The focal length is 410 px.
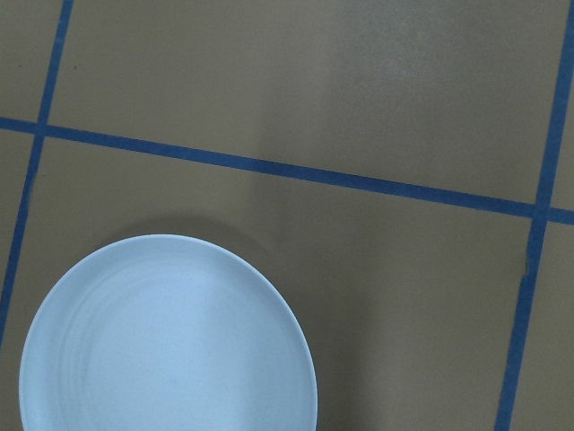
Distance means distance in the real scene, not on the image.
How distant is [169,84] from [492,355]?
0.32m

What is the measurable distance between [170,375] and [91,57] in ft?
0.89

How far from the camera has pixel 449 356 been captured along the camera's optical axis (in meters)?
0.30

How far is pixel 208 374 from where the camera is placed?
319 mm

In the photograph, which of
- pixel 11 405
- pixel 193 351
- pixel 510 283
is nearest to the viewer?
pixel 510 283

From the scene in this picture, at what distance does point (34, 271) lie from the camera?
0.35 metres

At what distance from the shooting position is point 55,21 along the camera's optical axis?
357 millimetres

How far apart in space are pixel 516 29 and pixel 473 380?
0.833 feet

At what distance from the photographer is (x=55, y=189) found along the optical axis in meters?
0.35

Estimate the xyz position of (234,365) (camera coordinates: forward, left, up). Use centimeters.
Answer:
(31.6, 4.1, -11.5)

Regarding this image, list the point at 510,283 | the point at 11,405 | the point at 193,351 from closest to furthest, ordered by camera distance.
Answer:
the point at 510,283 < the point at 193,351 < the point at 11,405

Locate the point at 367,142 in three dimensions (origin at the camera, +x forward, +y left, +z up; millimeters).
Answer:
(312, -60, 54)

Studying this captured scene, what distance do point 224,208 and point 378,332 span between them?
15.0cm

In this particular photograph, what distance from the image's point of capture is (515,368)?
0.950ft

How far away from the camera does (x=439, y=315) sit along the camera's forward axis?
299 mm

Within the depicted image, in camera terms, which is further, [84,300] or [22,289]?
[22,289]

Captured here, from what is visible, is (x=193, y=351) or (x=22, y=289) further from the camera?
(x=22, y=289)

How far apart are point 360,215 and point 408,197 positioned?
38 mm

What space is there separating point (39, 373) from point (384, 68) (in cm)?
35.6

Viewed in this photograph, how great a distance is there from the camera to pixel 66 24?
13.96 inches

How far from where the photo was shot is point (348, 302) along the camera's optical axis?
0.31 meters

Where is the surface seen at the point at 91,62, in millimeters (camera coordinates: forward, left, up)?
(350, 166, 128)

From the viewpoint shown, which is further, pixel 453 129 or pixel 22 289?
pixel 22 289
